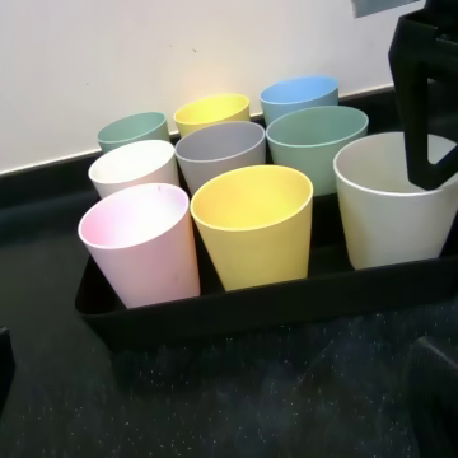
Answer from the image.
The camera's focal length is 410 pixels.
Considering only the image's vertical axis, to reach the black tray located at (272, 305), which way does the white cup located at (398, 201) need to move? down
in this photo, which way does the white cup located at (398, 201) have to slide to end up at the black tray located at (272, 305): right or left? left
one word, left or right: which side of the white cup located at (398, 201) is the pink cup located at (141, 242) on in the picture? left
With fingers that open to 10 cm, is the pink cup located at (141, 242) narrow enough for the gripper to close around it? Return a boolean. true
